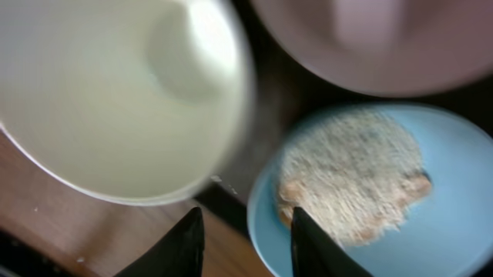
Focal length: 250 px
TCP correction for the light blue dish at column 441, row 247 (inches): right: 4.6 and down: 2.0
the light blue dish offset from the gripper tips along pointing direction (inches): 1.4
